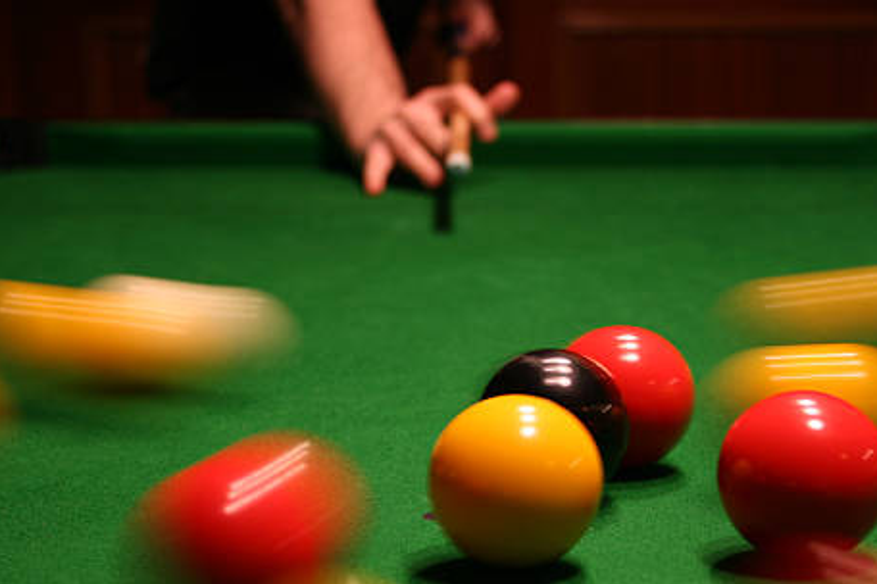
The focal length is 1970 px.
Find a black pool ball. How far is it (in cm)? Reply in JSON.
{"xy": [570, 394], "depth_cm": 70.3}
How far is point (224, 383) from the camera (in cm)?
83.6
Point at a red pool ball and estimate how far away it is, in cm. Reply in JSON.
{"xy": [258, 510], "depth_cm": 59.9}
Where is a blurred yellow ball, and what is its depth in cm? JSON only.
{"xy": [827, 377], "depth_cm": 74.0}
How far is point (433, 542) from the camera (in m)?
0.669
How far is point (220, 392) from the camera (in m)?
0.827
